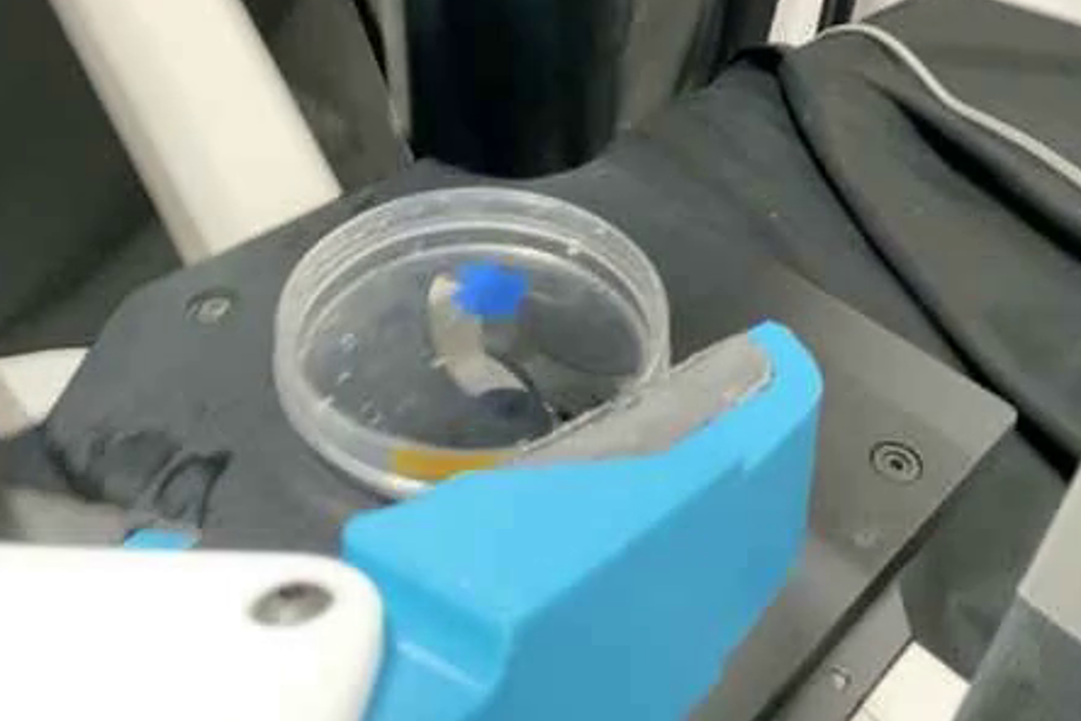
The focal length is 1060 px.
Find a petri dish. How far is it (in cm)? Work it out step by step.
Position in the image: (461, 320)
Opposite edges: (285, 412), (629, 240)
Span in the image = sqrt((629 - 285)^2 + (412 - 240)^2) = 385 px
Physical span: about 9.7 cm
Distance from the camera = focal length * physical span / span in the image = 1060 * 9.7 / 385 = 26.7 cm
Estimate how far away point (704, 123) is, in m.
0.698
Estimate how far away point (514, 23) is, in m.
0.185
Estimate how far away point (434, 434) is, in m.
0.250
